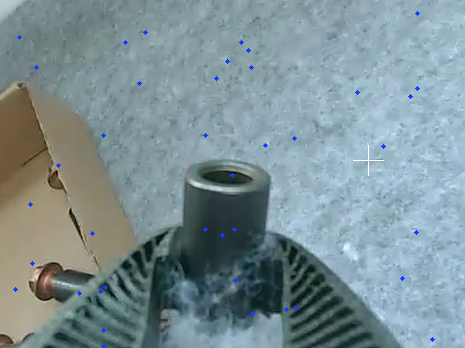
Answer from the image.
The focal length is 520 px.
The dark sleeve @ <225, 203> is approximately 2 cm in width.
